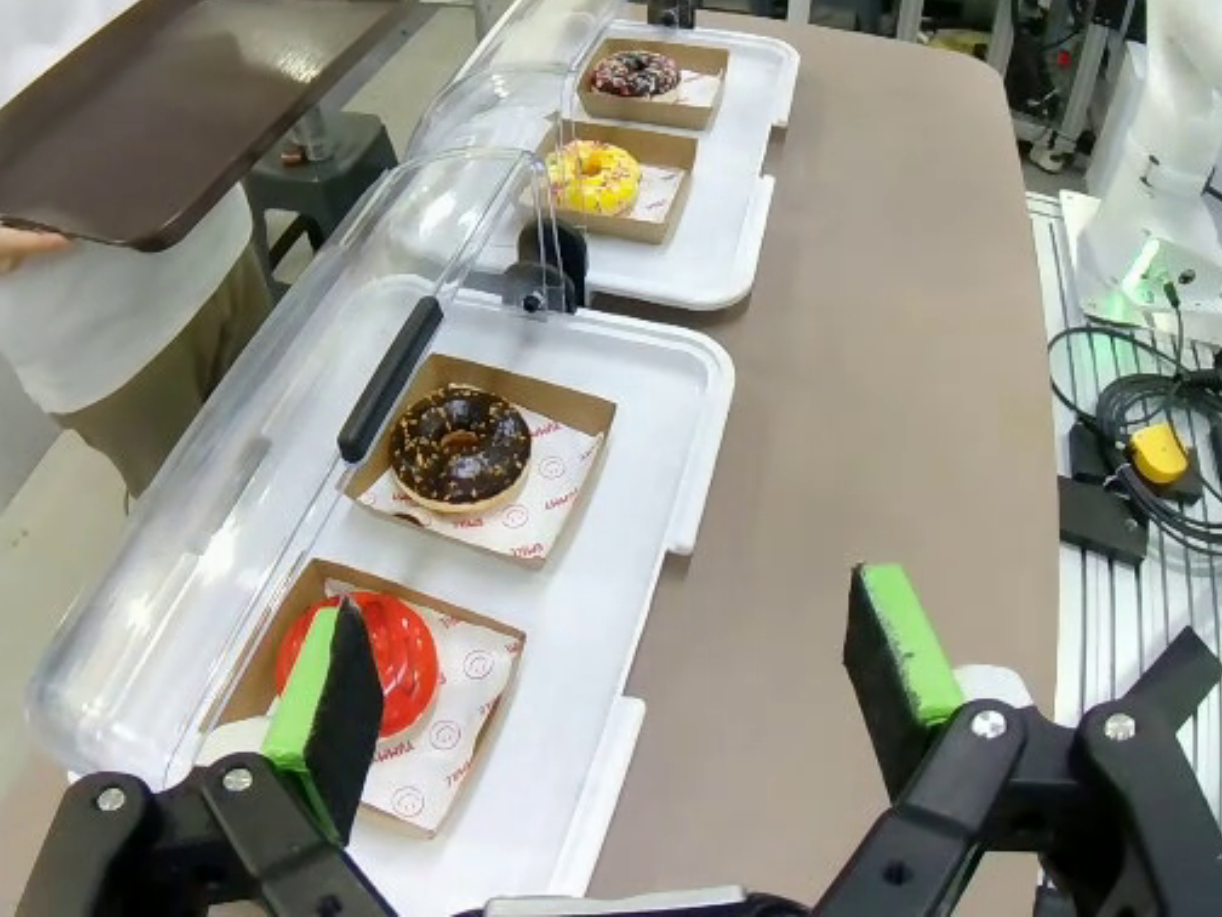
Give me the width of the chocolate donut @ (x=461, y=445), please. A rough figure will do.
9 cm

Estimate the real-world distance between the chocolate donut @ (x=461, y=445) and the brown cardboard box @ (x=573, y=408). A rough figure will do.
8 cm

